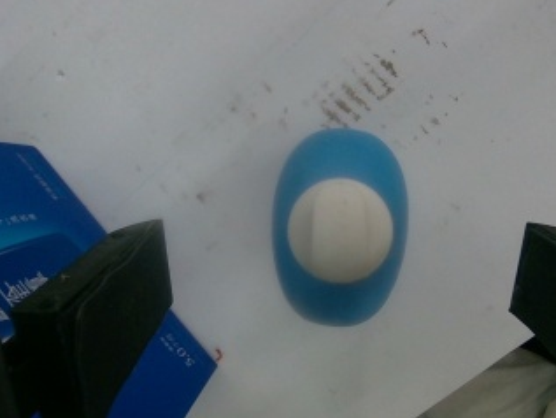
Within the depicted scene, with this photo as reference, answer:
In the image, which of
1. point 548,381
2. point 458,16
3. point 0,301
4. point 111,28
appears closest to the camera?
point 0,301

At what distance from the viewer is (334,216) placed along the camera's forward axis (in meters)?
0.110

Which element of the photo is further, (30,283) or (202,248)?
(202,248)

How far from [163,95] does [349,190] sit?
0.249 meters

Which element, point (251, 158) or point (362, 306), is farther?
point (251, 158)

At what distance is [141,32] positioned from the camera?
0.313 m

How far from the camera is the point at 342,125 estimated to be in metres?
0.296

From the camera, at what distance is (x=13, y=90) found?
1.097 feet

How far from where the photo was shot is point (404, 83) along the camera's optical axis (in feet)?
0.937

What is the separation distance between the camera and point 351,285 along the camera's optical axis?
4.98 inches

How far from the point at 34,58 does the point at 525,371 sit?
615mm

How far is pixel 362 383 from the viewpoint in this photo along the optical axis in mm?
315

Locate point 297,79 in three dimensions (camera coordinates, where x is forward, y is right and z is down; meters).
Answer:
(0.297, 0.016, -0.101)

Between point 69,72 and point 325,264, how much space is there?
309mm

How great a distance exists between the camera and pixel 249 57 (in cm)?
30.1

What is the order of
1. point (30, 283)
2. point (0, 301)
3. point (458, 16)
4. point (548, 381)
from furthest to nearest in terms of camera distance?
1. point (548, 381)
2. point (458, 16)
3. point (30, 283)
4. point (0, 301)

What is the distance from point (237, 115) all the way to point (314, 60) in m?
0.074

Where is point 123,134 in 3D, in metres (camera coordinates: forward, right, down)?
(0.323, -0.127, -0.062)

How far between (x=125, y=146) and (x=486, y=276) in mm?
312

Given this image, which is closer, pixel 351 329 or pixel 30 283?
pixel 30 283

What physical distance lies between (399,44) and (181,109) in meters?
0.178

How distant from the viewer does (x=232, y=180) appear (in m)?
0.313

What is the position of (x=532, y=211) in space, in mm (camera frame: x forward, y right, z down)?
(280, 197, 2)
